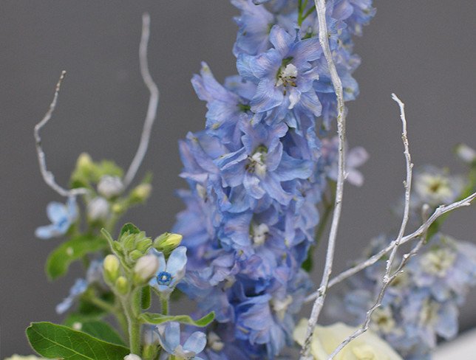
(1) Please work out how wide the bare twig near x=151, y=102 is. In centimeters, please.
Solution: 0.6 centimeters.
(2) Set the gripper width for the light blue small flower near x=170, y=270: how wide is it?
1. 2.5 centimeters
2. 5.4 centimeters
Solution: 1
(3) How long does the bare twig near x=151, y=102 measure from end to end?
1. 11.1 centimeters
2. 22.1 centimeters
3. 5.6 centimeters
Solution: 1
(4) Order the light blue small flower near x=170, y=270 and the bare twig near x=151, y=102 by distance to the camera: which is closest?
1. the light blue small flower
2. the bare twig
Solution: 1
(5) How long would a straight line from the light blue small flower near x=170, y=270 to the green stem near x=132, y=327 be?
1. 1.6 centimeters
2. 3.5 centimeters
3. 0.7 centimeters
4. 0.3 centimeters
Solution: 2
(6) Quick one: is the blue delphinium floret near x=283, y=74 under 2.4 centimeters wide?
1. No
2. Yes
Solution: 1
